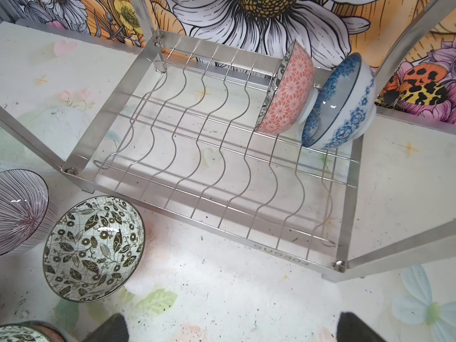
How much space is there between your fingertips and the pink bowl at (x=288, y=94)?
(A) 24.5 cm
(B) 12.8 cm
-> A
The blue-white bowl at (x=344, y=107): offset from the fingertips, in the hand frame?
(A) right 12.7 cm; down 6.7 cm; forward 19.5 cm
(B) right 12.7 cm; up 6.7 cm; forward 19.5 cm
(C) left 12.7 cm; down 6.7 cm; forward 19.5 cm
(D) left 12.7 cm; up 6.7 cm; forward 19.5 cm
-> B
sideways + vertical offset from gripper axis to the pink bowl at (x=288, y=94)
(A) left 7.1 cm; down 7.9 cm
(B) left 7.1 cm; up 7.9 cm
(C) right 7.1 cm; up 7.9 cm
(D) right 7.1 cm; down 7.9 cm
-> C
